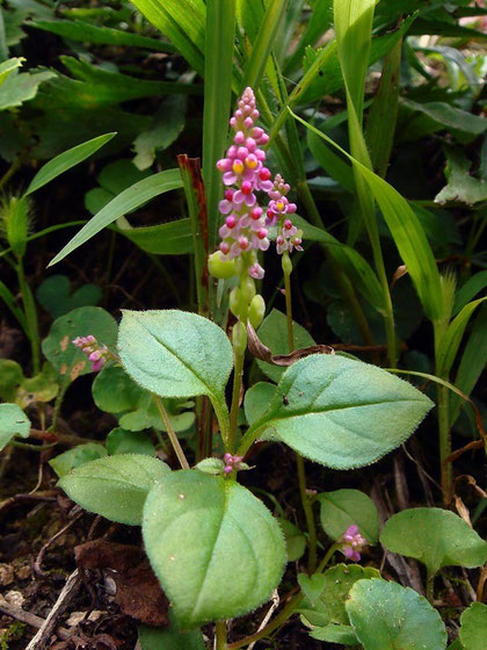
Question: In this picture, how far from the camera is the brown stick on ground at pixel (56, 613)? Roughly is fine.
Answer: The brown stick on ground at pixel (56, 613) is at a depth of 19 cm.

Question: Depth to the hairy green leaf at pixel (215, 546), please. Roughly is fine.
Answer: Measured from the camera, the hairy green leaf at pixel (215, 546) is 15 cm away.

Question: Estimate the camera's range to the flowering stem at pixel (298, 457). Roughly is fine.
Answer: The camera is separated from the flowering stem at pixel (298, 457) by 20 cm.

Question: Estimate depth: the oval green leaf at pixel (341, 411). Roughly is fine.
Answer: The camera is separated from the oval green leaf at pixel (341, 411) by 17 cm.

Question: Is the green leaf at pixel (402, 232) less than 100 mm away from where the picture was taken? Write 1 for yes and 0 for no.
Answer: 0

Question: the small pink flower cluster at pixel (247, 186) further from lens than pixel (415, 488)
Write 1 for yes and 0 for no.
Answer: 0

